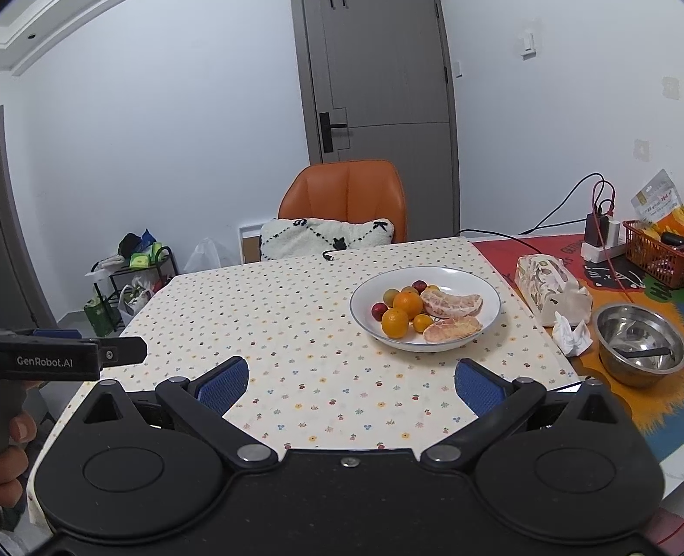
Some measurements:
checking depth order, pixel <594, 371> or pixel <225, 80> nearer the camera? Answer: pixel <594, 371>
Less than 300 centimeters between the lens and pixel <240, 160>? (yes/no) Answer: Yes.
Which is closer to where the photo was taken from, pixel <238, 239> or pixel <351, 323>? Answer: pixel <351, 323>
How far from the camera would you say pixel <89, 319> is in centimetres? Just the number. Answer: 186
